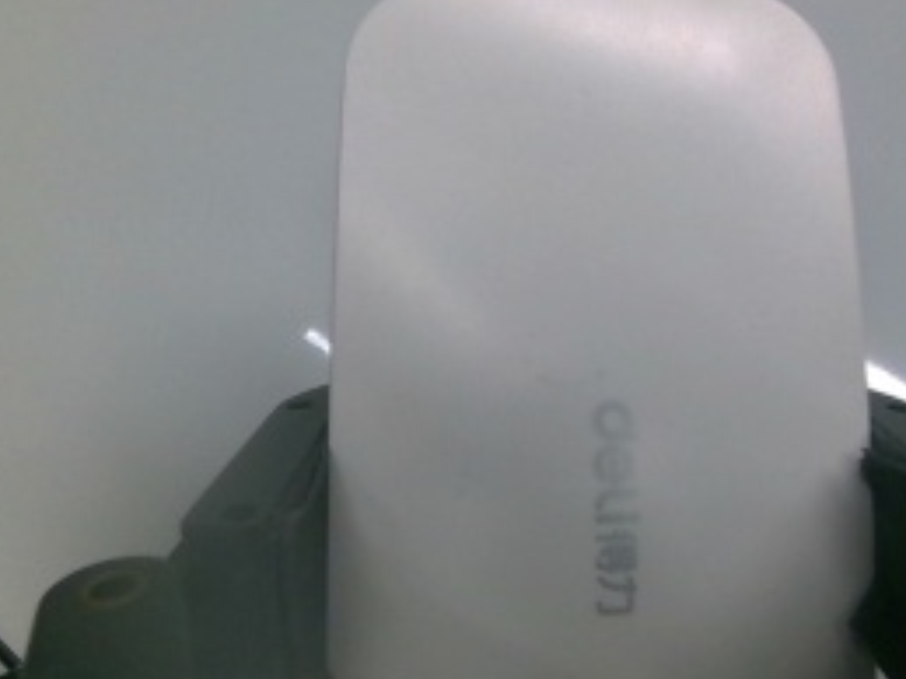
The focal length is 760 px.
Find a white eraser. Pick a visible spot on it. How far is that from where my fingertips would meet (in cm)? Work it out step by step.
Where the fingertips would meet: pixel (580, 432), depth ≈ 11.2 cm
White eraser: pixel (599, 523), depth ≈ 7.5 cm
Ahead = object depth - fingertip depth = 7.5 - 11.2 = -3.7 cm
Right of the fingertips ≈ -0.1 cm
Down from the fingertips ≈ 0.7 cm
Straight-line distance = sqrt(ahead^2 + right^2 + down^2) = sqrt((-3.7)^2 + (-0.1)^2 + 0.7^2) = 3.8 cm
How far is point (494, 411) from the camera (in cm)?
7.7
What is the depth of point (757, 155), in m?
0.087
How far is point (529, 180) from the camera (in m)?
0.083
